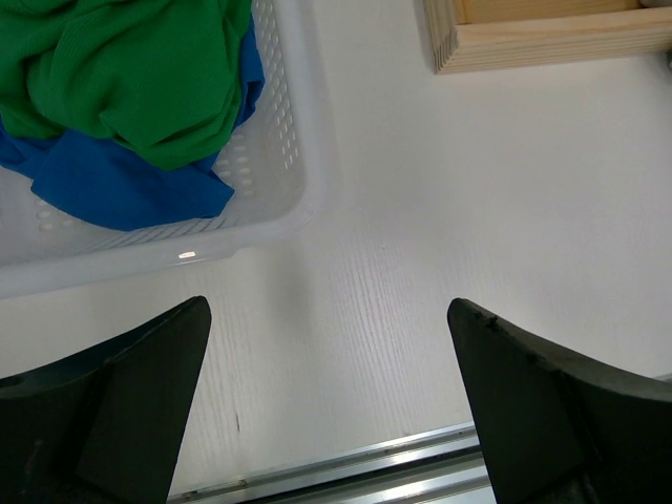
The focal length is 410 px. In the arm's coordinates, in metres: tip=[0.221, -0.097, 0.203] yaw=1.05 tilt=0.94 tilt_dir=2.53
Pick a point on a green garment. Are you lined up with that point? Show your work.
Green garment: pixel (139, 74)
Going straight down, the gripper lands at: (304, 294)
Error right in the image: about -0.104 m
Error up in the image: about 0.128 m
Image right, in the arm's axes = (cos(yaw), sin(yaw)) = (cos(1.05), sin(1.05)) = (0.498, 0.867)
Image up, in the arm's axes = (-sin(yaw), cos(yaw)) = (-0.867, 0.498)
Move = error right * image right + error up * image up = -0.104 * (0.498, 0.867) + 0.128 * (-0.867, 0.498) = (-0.163, -0.026) m
Goal = tip + move = (0.221, -0.097) + (-0.163, -0.026) = (0.058, -0.123) m
Length of the move = sqrt((-0.163)^2 + (-0.026)^2) = 0.165 m
Lined up (within 0.02 m)? 0.165 >= 0.02, so no
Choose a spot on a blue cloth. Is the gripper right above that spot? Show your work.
Blue cloth: pixel (89, 177)
Going straight down, the gripper lands at: (304, 294)
Error right in the image: about -0.153 m
Error up in the image: about 0.080 m
Image right, in the arm's axes = (cos(yaw), sin(yaw)) = (cos(1.05), sin(1.05)) = (0.498, 0.867)
Image up, in the arm's axes = (-sin(yaw), cos(yaw)) = (-0.867, 0.498)
Move = error right * image right + error up * image up = -0.153 * (0.498, 0.867) + 0.080 * (-0.867, 0.498) = (-0.146, -0.093) m
Goal = tip + move = (0.221, -0.097) + (-0.146, -0.093) = (0.075, -0.190) m
Length of the move = sqrt((-0.146)^2 + (-0.093)^2) = 0.173 m
Lined up (within 0.02 m)? 0.173 >= 0.02, so no
